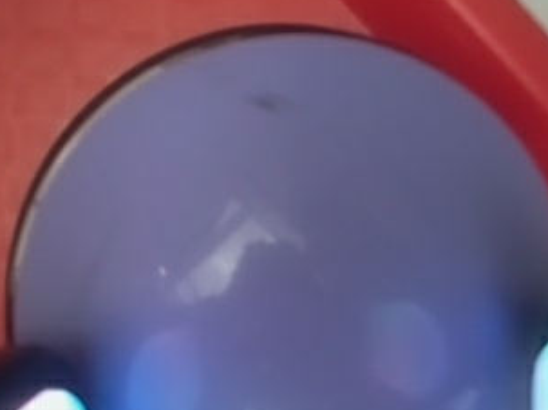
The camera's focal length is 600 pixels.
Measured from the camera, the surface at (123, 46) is 0.104 m away.
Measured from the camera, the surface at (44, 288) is 0.070 m away.
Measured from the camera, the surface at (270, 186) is 0.067 m away.
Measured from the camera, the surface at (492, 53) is 0.093 m away.
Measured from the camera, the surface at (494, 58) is 0.093 m away.
